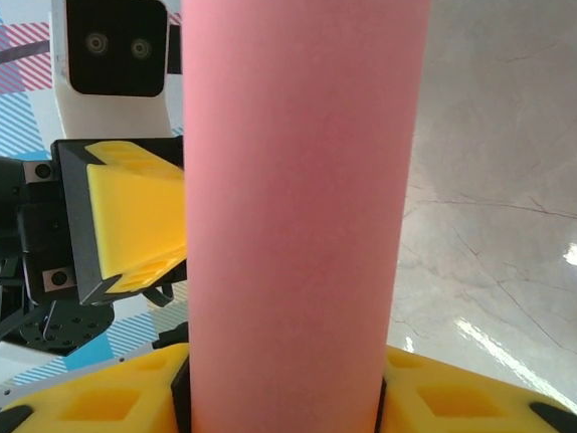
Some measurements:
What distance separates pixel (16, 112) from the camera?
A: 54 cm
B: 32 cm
A
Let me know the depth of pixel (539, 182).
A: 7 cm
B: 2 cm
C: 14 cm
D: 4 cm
C
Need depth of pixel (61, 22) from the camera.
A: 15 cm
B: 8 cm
A
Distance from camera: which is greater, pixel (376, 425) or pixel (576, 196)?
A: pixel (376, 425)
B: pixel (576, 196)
B
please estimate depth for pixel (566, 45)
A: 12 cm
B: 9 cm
A
